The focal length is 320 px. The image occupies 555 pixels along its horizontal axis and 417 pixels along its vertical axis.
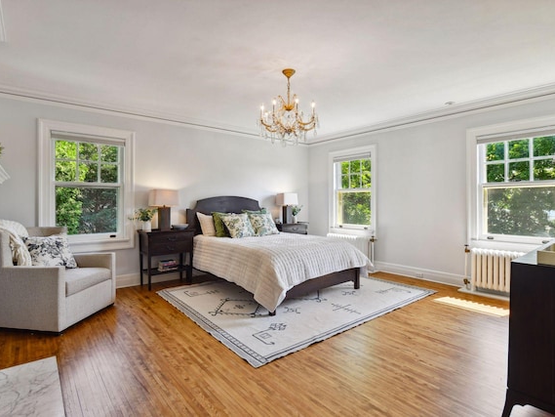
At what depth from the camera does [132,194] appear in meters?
4.48

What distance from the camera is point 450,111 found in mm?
4452

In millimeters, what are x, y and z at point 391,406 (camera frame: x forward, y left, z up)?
(1867, -669, -1159)

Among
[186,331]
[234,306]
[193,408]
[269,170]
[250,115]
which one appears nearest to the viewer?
[193,408]

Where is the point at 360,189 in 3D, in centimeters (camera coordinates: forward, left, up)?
(576, -150, 34)

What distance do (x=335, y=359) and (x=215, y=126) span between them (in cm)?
403

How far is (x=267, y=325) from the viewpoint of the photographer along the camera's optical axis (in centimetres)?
304

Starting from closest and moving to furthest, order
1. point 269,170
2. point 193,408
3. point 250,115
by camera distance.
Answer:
point 193,408
point 250,115
point 269,170

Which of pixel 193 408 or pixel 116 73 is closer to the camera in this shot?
pixel 193 408

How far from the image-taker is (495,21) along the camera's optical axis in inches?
91.8

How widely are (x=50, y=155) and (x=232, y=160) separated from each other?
2.57 m

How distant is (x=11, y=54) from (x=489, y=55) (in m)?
4.31

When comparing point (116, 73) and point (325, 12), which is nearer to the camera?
point (325, 12)

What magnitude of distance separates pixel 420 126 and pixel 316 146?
2.16 m

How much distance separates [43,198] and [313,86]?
3.49m

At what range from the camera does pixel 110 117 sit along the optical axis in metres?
4.33

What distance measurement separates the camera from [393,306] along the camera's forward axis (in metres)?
3.60

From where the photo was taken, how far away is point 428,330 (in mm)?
2957

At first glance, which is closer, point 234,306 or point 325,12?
point 325,12

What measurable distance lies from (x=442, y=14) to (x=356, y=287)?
3109 mm

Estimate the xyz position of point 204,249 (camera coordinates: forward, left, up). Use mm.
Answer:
(4424, 1013, -567)

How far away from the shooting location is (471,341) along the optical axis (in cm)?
272

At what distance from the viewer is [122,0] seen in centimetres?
209
